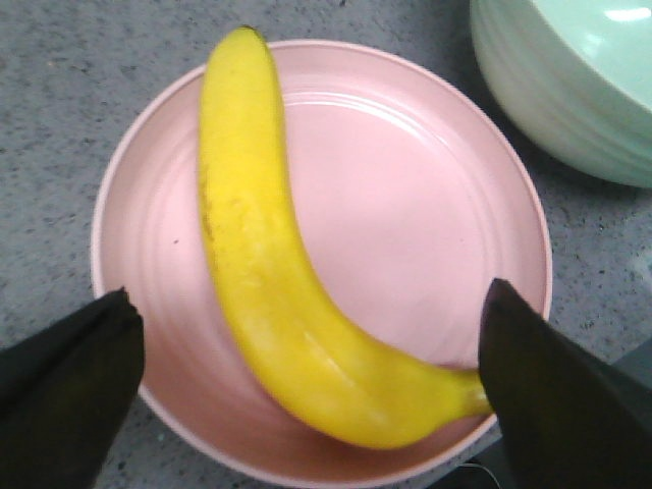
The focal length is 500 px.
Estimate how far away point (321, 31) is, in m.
0.280
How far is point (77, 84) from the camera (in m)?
0.242
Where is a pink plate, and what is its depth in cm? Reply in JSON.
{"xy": [418, 203], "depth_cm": 24.7}
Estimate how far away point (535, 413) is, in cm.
8.5
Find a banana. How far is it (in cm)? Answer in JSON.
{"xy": [361, 391], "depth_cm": 17.0}
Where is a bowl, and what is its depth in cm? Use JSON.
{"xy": [566, 68], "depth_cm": 18.3}
